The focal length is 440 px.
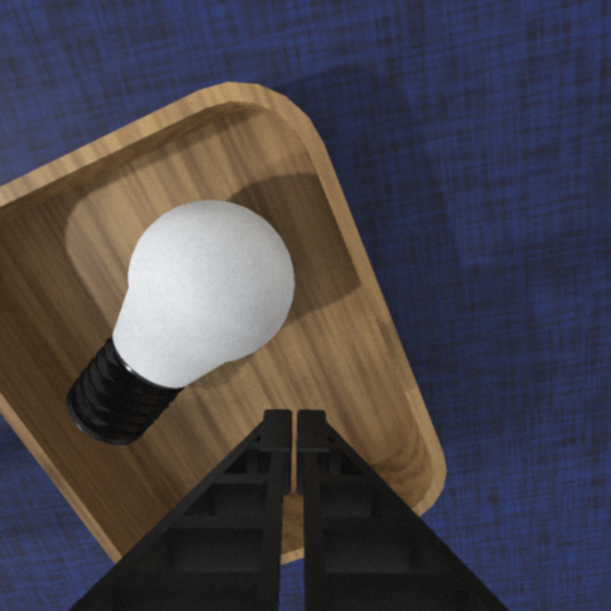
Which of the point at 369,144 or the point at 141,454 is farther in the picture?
the point at 141,454

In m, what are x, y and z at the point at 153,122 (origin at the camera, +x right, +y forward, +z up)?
(-0.035, 0.102, 0.042)

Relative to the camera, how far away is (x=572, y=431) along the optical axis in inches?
6.49

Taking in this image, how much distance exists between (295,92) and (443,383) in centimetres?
10.8

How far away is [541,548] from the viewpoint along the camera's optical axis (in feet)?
0.60

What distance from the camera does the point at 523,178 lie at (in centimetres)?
13.5

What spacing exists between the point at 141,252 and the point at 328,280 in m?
0.06

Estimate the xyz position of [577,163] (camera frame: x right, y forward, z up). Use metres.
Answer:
(0.082, 0.133, 0.043)

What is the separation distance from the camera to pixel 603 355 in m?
0.15

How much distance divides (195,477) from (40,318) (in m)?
0.08

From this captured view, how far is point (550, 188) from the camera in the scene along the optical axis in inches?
5.35

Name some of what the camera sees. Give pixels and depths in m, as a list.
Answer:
- bulb (183, 314): 0.100 m
- tray (306, 364): 0.152 m

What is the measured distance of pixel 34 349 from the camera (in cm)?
14.4

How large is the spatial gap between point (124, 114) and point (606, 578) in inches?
10.10

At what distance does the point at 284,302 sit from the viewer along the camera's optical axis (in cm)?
11.2

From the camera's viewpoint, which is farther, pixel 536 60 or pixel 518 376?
pixel 518 376

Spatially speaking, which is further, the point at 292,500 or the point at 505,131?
the point at 292,500

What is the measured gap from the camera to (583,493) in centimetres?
17.4
